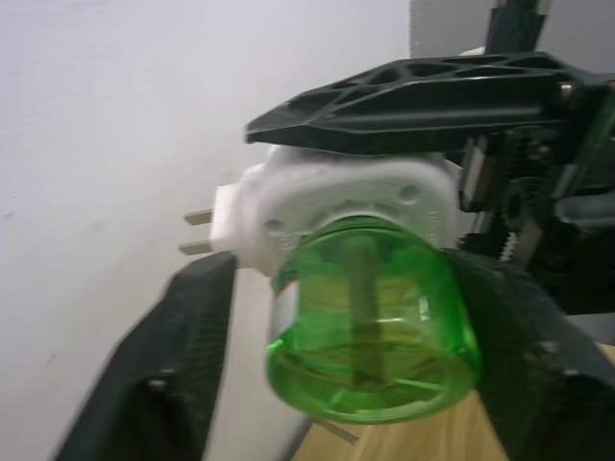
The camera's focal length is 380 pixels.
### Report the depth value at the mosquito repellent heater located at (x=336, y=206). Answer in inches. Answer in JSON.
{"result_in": 3.6}

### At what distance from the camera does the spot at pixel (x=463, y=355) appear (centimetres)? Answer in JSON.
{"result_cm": 7.8}

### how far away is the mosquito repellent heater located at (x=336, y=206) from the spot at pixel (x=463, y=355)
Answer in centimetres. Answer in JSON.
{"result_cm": 4.3}

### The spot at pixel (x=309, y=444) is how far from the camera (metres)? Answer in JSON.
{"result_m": 0.324}

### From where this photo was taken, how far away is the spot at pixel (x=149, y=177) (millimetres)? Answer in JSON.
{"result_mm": 256}

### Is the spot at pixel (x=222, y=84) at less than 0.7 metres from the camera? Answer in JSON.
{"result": true}

